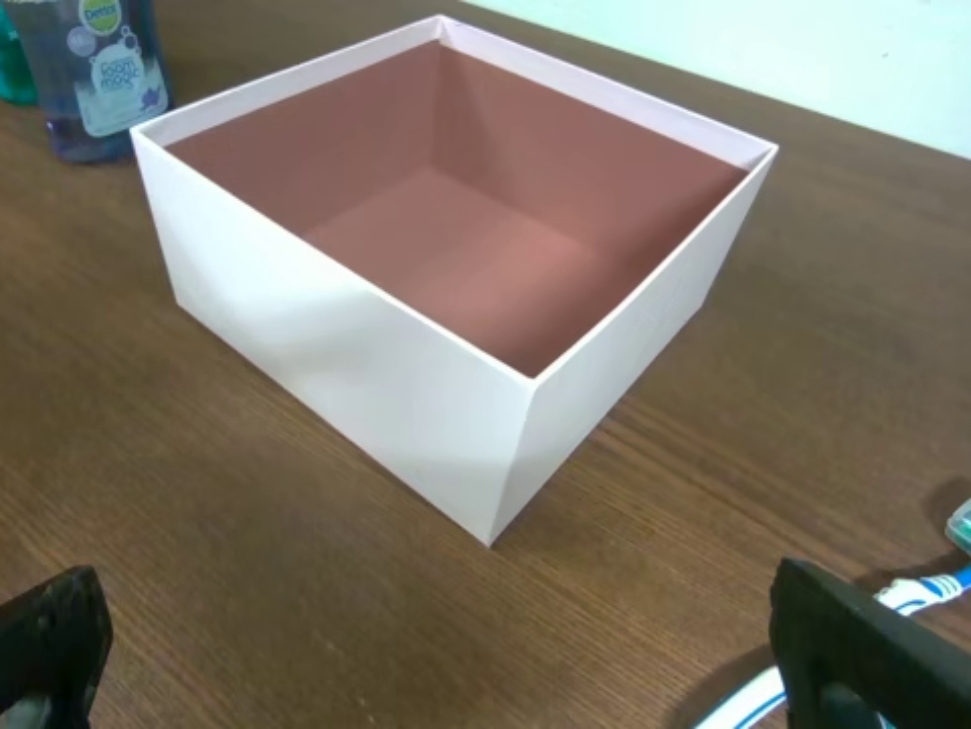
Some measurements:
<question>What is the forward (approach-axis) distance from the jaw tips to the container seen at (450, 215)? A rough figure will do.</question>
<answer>32 cm from the fingertips.</answer>
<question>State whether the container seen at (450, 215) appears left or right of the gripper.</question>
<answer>Hmm, right.</answer>
